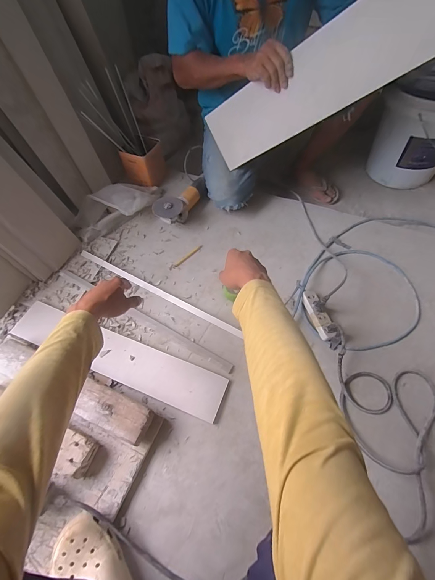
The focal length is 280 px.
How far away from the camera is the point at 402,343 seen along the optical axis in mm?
715

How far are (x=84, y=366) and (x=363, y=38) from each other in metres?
0.87

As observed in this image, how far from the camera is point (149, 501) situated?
0.57 metres

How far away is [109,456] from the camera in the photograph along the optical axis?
1.971 feet

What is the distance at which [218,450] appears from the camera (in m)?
0.61

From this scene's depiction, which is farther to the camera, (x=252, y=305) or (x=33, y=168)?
(x=33, y=168)

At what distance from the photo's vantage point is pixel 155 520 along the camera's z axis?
1.834ft

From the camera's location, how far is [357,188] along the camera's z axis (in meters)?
1.12

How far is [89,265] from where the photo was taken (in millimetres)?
865

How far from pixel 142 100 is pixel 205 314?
3.194 feet

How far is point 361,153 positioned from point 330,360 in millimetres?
890

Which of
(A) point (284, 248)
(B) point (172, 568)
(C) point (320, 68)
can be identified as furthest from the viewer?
(A) point (284, 248)

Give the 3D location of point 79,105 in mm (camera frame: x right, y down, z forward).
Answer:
(-417, -557, 846)

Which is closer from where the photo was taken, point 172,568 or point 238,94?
point 172,568

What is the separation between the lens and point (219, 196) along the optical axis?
0.89 metres

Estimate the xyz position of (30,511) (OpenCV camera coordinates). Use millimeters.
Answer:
(-164, 194, 245)

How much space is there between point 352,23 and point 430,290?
694 millimetres

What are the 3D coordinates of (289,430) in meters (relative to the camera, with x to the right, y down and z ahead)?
(0.062, 0.123, 0.244)

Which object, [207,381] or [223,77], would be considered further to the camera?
[223,77]

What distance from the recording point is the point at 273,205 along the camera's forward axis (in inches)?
38.80

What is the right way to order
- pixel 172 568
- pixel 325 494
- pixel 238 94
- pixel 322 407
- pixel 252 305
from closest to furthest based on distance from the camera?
pixel 325 494 → pixel 322 407 → pixel 252 305 → pixel 172 568 → pixel 238 94

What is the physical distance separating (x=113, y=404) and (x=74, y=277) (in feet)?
1.38

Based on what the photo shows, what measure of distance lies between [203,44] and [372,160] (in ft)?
2.47
